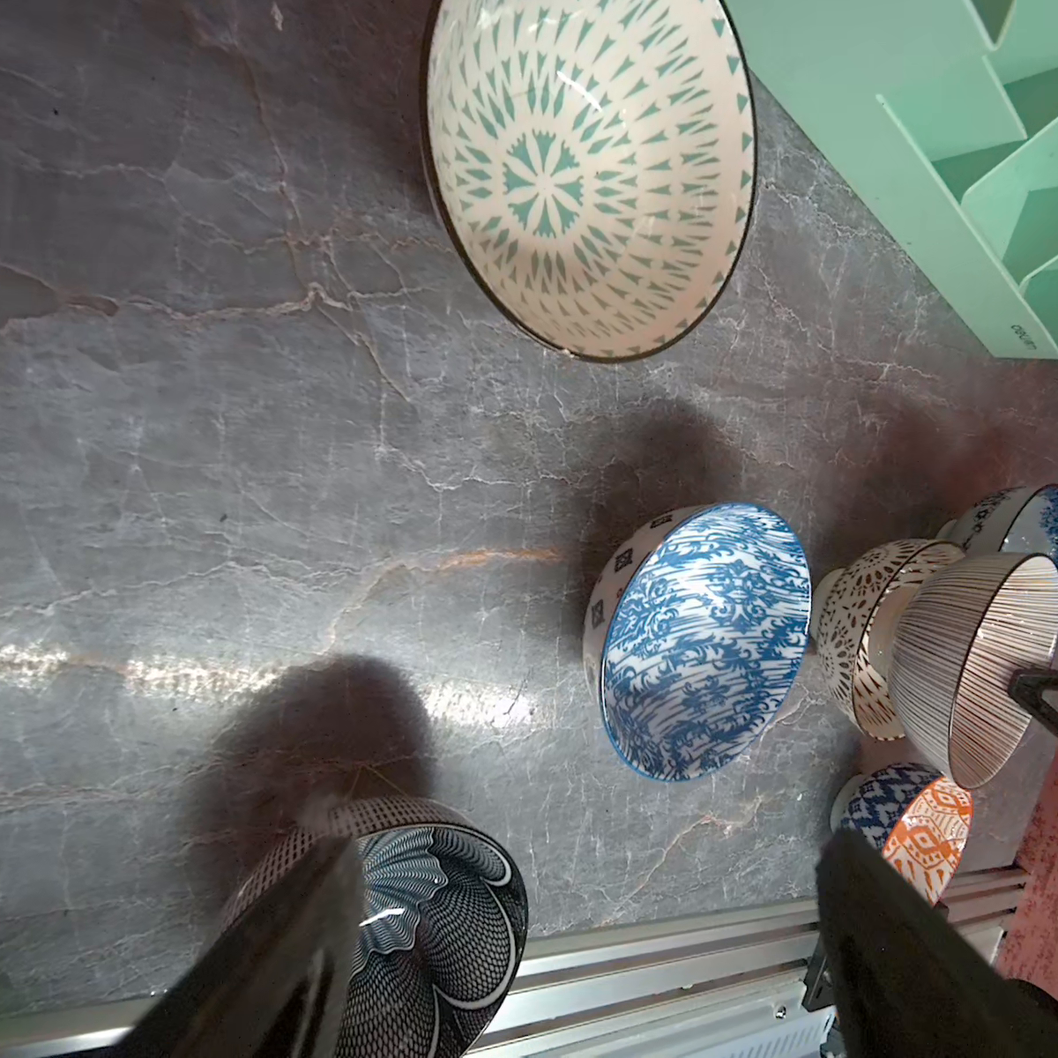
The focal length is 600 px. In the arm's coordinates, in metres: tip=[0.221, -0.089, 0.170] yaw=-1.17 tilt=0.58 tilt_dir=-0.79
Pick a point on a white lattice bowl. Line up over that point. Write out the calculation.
White lattice bowl: at (590, 134)
Where the gripper would land: (369, 568)
Error right in the image ≈ 0.092 m
Error up in the image ≈ 0.149 m
Image right, in the arm's axes = (cos(yaw), sin(yaw)) = (cos(-1.17), sin(-1.17)) = (0.390, -0.921)
Image up, in the arm's axes = (-sin(yaw), cos(yaw)) = (0.921, 0.390)
Move = error right × image right + error up × image up = 0.092 × (0.390, -0.921) + 0.149 × (0.921, 0.390) = (0.173, -0.027) m
Target = tip + move = (0.221, -0.089) + (0.173, -0.027) = (0.394, -0.116) m
Distance to move = √(0.173² + (-0.027)²) = 0.175 m
Lined up to begin with (within 0.02 m)? 0.175 ≥ 0.02, so no
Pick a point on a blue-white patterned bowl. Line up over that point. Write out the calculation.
Blue-white patterned bowl: at (696, 622)
Where the gripper would land: (369, 568)
Error right in the image ≈ 0.153 m
Error up in the image ≈ -0.051 m
Image right, in the arm's axes = (cos(yaw), sin(yaw)) = (cos(-1.17), sin(-1.17)) = (0.390, -0.921)
Image up, in the arm's axes = (-sin(yaw), cos(yaw)) = (0.921, 0.390)
Move = error right × image right + error up × image up = 0.153 × (0.390, -0.921) + (-0.051) × (0.921, 0.390) = (0.013, -0.161) m
Target = tip + move = (0.221, -0.089) + (0.013, -0.161) = (0.234, -0.250) m
Distance to move = √(0.013² + (-0.161)²) = 0.162 m
Lined up to begin with (within 0.02 m)? 0.162 ≥ 0.02, so no
